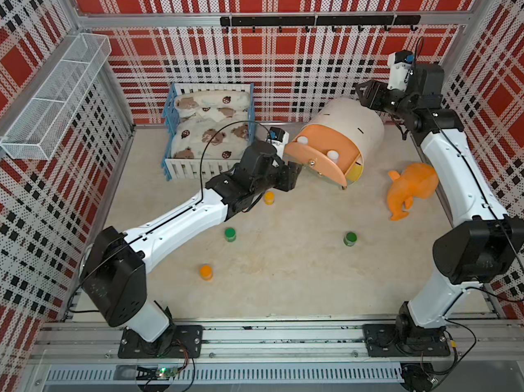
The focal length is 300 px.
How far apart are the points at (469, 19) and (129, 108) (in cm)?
123.8
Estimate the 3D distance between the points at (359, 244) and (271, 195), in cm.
31.4
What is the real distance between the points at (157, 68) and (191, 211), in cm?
74.6
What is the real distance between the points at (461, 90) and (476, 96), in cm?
7.8
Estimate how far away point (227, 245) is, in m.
0.92
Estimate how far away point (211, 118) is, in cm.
114.0
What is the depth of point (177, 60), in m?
1.07
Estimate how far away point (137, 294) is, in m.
0.45
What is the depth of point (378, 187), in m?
1.05
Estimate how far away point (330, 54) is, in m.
1.04
